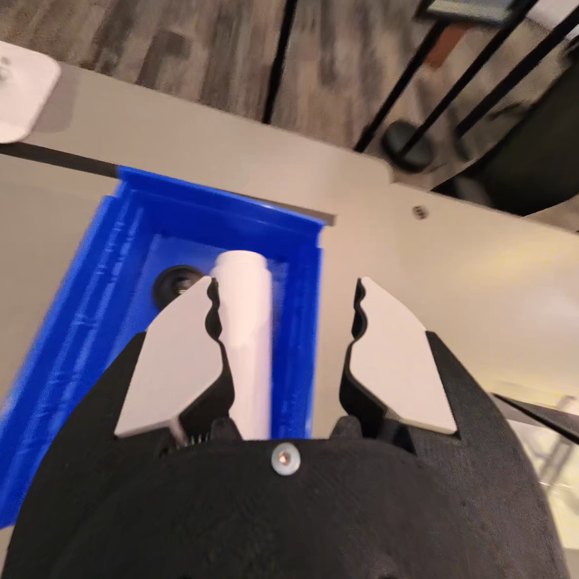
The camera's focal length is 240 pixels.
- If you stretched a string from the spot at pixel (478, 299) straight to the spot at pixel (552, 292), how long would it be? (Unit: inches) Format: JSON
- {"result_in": 9.5}
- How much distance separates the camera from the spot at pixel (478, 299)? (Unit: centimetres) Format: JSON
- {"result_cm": 49.9}
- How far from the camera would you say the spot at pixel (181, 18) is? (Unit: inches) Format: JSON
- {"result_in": 58.0}
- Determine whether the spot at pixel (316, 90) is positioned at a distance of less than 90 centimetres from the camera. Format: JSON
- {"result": false}
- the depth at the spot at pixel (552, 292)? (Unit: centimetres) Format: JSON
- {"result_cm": 57.1}
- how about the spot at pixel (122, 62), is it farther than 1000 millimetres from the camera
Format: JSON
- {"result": true}
